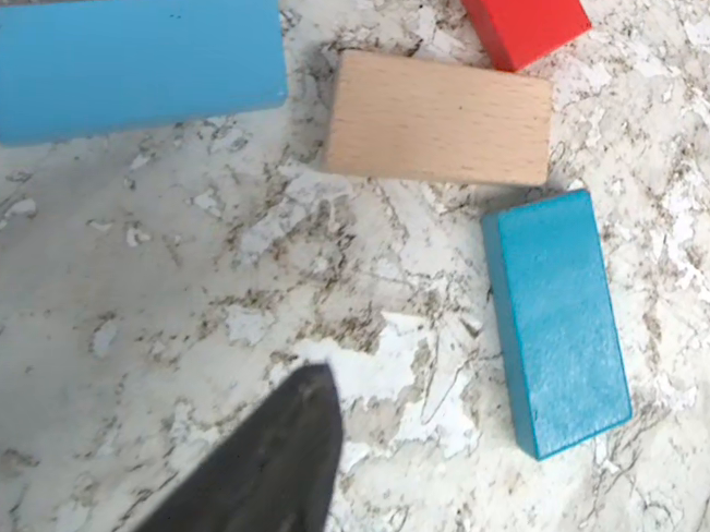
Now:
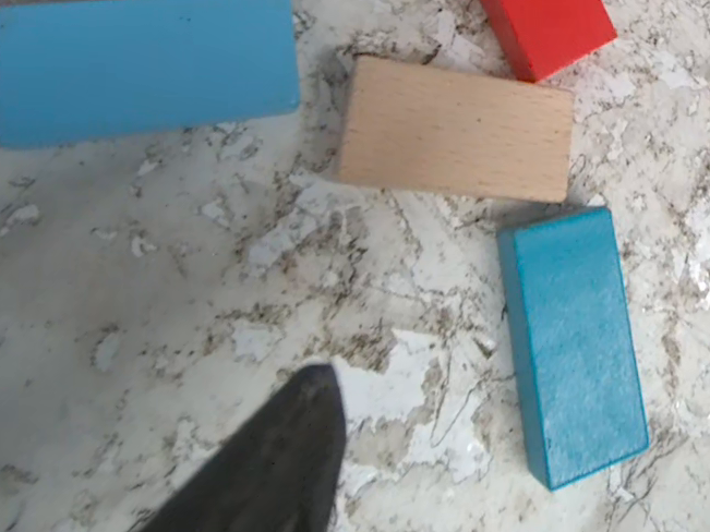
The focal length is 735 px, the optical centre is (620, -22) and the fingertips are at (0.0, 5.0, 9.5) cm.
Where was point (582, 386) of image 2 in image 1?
[566, 360]
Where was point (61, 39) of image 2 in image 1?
[56, 39]
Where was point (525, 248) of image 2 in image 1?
[508, 230]
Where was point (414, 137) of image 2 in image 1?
[399, 126]
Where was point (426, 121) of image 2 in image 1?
[410, 110]
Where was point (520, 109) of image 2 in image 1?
[501, 97]
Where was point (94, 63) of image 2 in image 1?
[88, 60]
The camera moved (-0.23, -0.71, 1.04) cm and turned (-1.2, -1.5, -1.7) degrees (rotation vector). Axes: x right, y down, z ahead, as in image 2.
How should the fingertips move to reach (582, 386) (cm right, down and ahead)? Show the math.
In image 1: (566, 360)
Lens distortion: small
Corrected for the turn = (566, 360) rotated by (1.2, 1.5, 1.7) degrees = (575, 339)
Shift in y = 339 − 386 = -47 px
Pixels from centre = 339 − (-22) = 361 px
Depth = (focal length × move down − pixels from centre × move ahead) ÷ shift = (735 × (-0.71) − 361 × 1.04) ÷ (-47) = (-521.85 − 375.44) ÷ (-47) = -897.29 ÷ (-47) = 19.1 cm
Right of the camera ≈ -1.0 cm
Down from the camera ≈ 9.9 cm
From the fingertips = (right, down, depth) − fingertips = (-1.0, 9.9, 19.1) − (0.0, 5.0, 9.5) = (-1.0, 4.9, 9.6) cm
Would closing now pinch that exact spot? no
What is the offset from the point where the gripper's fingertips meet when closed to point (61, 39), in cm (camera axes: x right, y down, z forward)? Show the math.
In image 1: (56, 39)
Lens distortion: small
Corrected for the turn = (56, 39) rotated by (1.2, 1.5, 1.7) degrees = (85, 6)
Shift in y = 6 − 39 = -33 px
Pixels from centre = 6 − (-22) = 28 px
Depth = (focal length × move down − pixels from centre × move ahead) ÷ shift = (735 × (-0.71) − 28 × 1.04) ÷ (-33) = (-521.85 − 29.12) ÷ (-33) = -550.97 ÷ (-33) = 16.7 cm
Right of the camera = (x − centre x) × depth ÷ focal length = (61 − 620) × 16.7 ÷ 735 = -12.7 cm
Down from the camera = (y − centre y) × depth ÷ focal length = (39 − (-22)) × 16.7 ÷ 735 = 1.4 cm
From the fingertips = (right, down, depth) − fingertips = (-12.7, 1.4, 16.7) − (0.0, 5.0, 9.5) = (-12.7, -3.6, 7.2) cm
Would closing now pinch that exact spot? no
